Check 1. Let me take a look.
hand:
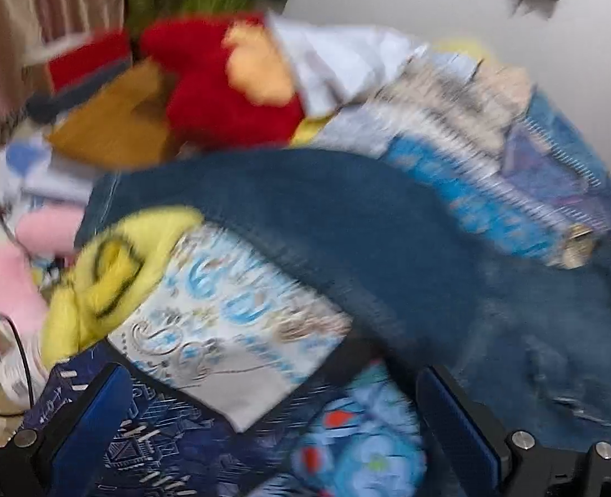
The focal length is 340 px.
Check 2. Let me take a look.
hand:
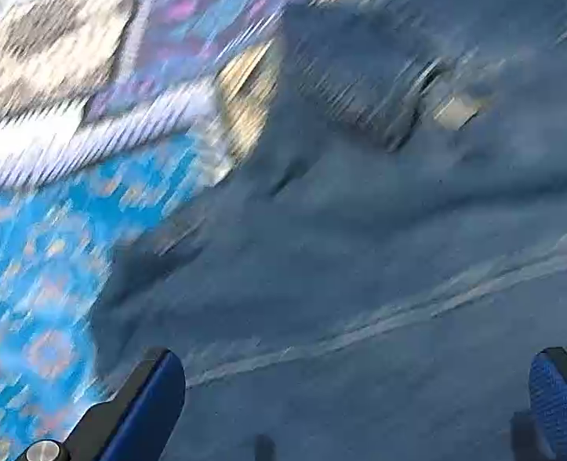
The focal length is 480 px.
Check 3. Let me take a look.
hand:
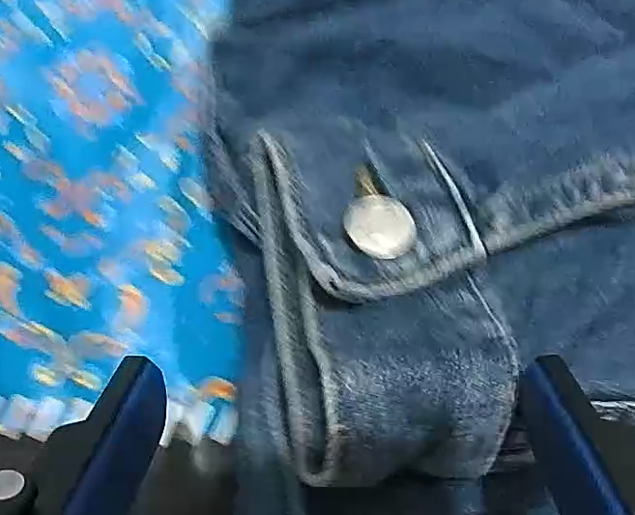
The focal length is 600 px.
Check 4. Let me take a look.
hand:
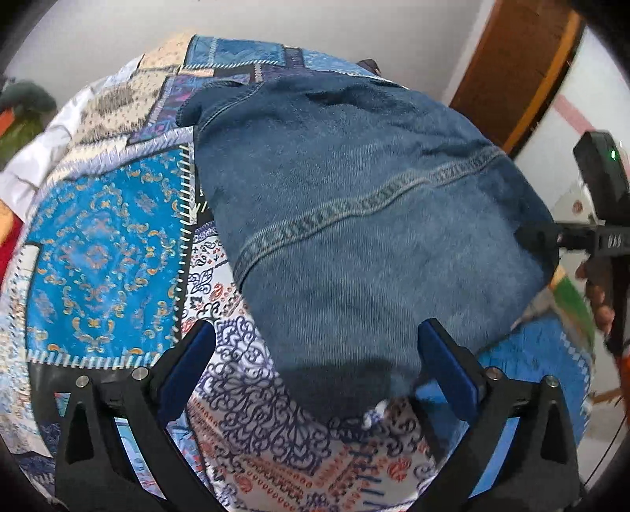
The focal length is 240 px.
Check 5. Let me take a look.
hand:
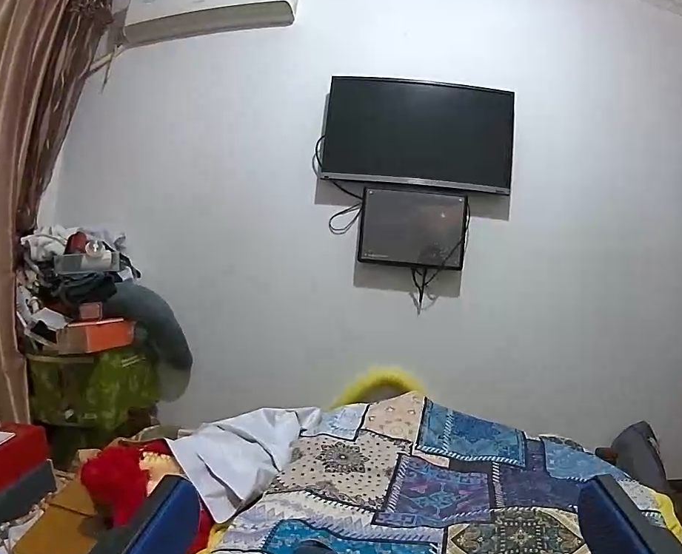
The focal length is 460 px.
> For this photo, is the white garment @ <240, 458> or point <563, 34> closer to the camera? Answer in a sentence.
The white garment @ <240, 458> is the nearer one.
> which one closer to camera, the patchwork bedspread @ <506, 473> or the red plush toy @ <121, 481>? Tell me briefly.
Looks like the red plush toy.
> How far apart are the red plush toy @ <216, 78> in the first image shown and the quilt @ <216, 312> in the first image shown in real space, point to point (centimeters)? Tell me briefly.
Looks like 31.5 centimeters.
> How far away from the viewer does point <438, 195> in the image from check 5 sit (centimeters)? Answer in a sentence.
The depth is 172.9 centimeters.
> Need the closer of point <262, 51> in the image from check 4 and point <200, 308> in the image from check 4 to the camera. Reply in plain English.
Point <200, 308> in the image from check 4, by the look of it.
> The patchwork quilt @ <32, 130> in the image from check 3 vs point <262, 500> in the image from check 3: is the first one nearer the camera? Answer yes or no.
No
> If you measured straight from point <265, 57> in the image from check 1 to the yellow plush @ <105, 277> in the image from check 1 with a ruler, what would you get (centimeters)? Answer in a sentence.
I get 38.6 centimeters.
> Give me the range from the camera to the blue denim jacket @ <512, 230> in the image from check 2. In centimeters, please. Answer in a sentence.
The depth is 20.0 centimeters.
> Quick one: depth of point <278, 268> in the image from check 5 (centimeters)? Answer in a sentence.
The camera is 187.8 centimeters from point <278, 268> in the image from check 5.
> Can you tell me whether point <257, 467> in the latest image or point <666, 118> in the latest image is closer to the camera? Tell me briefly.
Going with point <257, 467> in the latest image.
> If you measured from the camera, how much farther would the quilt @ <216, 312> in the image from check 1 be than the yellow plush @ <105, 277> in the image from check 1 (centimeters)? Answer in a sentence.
Depth difference is 3.6 centimeters.
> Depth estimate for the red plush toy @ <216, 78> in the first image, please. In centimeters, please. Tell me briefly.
About 37.1 centimeters.
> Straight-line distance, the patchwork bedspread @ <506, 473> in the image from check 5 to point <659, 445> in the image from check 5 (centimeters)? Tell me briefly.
Best guess: 145.0 centimeters.
